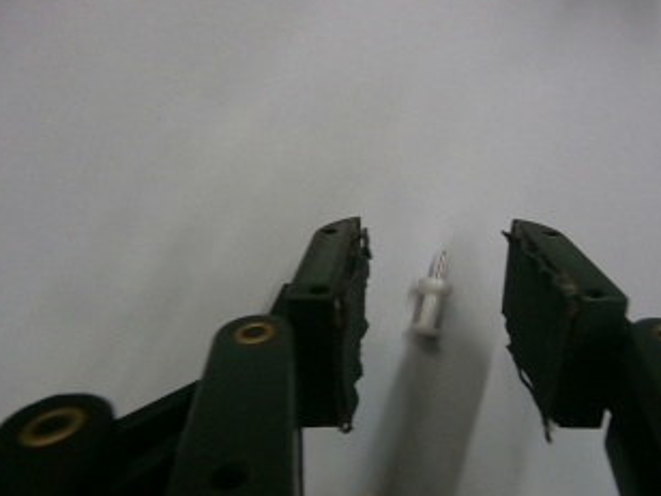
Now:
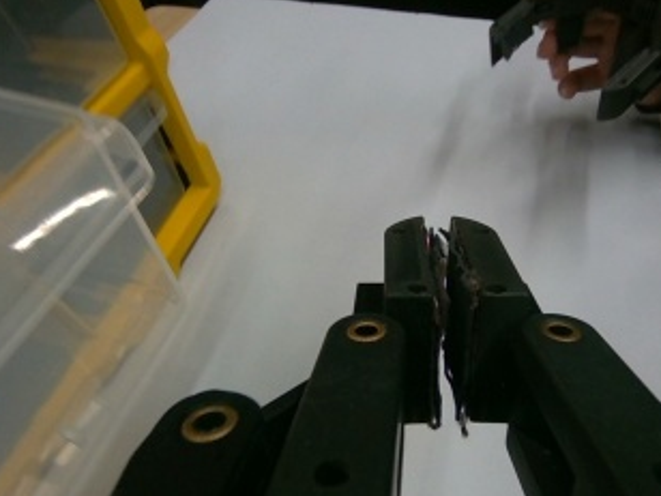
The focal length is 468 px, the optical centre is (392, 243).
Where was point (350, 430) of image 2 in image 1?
on the gripper
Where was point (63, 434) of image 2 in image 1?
out of view
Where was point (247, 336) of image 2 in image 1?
out of view
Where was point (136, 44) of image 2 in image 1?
out of view
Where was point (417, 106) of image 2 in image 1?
out of view
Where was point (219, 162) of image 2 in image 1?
out of view
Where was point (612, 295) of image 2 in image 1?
out of view
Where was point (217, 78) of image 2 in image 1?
out of view
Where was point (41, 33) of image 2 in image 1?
out of view
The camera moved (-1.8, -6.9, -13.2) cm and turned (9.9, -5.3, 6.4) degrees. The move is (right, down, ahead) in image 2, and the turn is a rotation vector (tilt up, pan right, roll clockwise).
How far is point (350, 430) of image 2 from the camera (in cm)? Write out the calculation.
In image 1: it moves with the camera, so can't triangulate
Depth by eye ≈ 5.5 cm
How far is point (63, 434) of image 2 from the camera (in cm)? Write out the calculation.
In image 1: out of view, so can't triangulate
Depth by eye ≈ 24.1 cm
